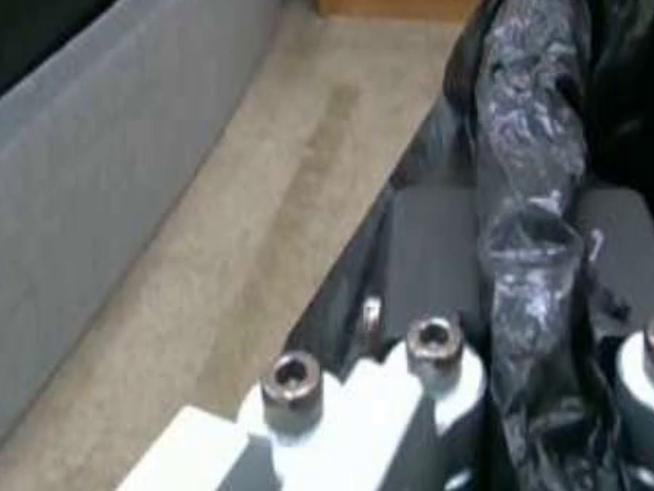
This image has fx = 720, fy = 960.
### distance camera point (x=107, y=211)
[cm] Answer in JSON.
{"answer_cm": 75}

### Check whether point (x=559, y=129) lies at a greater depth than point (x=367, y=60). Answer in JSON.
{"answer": false}

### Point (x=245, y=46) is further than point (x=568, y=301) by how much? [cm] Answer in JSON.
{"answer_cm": 93}

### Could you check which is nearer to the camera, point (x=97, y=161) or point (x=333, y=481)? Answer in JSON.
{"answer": "point (x=333, y=481)"}

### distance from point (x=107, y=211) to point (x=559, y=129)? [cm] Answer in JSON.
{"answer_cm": 69}

